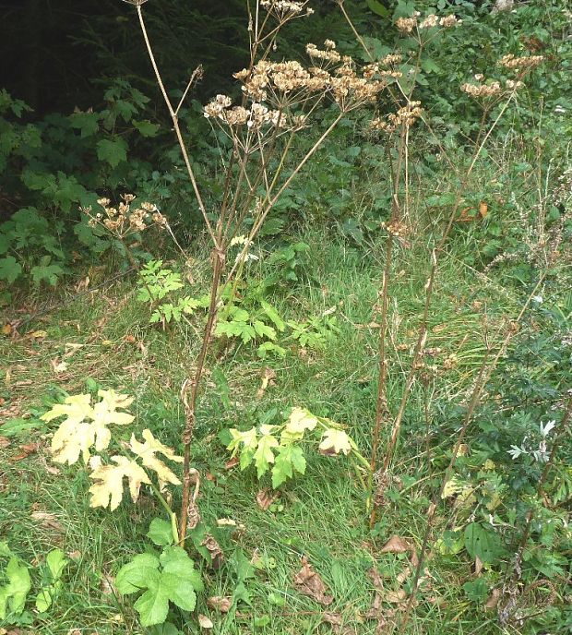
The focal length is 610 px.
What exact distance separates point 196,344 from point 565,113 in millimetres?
3398

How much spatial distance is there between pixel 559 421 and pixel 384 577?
85cm

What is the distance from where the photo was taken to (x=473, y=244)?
12.3 ft

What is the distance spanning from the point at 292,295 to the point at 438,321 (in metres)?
0.87

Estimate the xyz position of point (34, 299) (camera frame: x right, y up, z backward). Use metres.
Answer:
(-1.59, 0.11, -3.88)

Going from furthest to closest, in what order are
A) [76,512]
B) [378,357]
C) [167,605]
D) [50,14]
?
[50,14] > [378,357] > [76,512] > [167,605]

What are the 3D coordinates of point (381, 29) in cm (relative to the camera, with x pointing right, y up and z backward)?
(84, 252, -537)

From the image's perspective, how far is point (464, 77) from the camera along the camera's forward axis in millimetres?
5020

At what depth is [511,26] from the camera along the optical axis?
5422mm

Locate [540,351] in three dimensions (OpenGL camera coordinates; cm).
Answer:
(96, -13, -232)

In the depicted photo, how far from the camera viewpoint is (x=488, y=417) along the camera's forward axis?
2.38 m

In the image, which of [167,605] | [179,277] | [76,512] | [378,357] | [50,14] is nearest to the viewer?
[167,605]

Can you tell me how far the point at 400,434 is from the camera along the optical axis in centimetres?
267

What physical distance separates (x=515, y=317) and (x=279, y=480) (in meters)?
1.52

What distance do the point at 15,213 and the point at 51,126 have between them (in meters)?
1.25

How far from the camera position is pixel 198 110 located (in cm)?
466

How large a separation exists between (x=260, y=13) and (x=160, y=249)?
1839 millimetres

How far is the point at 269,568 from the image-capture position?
2273 mm

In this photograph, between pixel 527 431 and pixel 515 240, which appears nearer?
pixel 527 431

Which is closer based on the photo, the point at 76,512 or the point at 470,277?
the point at 76,512

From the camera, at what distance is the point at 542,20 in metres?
5.54

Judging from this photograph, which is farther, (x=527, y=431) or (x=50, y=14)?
(x=50, y=14)

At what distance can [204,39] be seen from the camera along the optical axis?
4.43 meters
